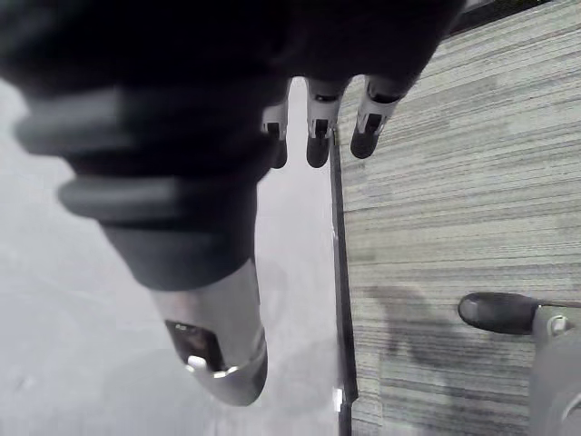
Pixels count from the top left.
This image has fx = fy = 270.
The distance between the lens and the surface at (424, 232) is 60 centimetres.
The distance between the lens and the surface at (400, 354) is 58 centimetres.
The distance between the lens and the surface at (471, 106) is 61 centimetres.
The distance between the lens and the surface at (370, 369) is 60 centimetres.
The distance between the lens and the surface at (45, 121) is 4 centimetres.
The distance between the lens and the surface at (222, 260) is 6 centimetres.
